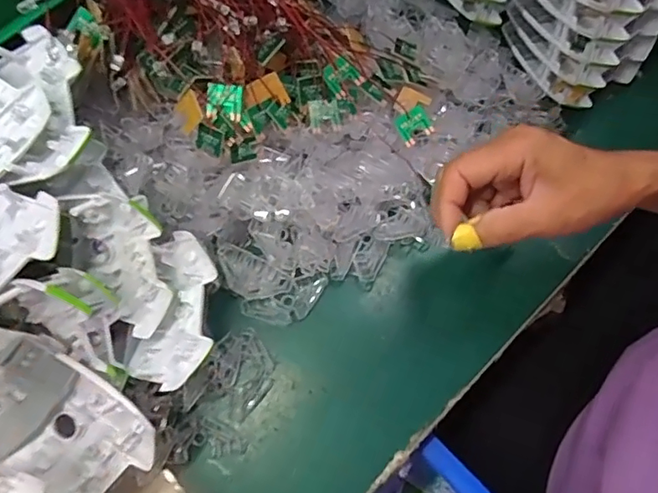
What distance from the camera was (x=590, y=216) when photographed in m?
0.300

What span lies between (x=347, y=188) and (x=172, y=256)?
0.447ft

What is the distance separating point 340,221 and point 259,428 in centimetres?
16.4

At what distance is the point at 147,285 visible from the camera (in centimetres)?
37.7

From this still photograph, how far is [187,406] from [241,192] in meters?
0.159

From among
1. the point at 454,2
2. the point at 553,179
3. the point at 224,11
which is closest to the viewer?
the point at 553,179

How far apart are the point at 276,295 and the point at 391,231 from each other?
3.95 inches

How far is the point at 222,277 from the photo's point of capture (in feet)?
1.358

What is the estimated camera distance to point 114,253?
1.261 feet

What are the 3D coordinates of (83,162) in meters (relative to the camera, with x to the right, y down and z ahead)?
(-0.175, -0.061, 0.393)

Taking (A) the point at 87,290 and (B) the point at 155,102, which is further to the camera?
(B) the point at 155,102

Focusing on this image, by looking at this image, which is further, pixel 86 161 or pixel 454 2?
pixel 454 2

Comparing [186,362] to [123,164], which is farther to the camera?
[123,164]

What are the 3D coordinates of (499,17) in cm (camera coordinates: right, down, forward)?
(15.7, -21.1, 47.9)

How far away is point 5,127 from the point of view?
358mm

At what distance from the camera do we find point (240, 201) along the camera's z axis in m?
0.406

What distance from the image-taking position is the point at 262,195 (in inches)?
16.00

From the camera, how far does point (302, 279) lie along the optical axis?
1.366 ft

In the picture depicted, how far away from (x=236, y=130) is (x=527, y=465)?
47.5cm

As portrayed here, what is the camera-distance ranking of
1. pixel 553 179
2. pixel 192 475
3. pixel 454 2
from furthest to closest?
1. pixel 454 2
2. pixel 192 475
3. pixel 553 179

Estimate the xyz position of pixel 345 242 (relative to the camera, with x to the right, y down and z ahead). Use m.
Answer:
(0.013, -0.004, 0.418)

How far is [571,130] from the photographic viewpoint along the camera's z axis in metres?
0.459

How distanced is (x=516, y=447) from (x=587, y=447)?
144mm
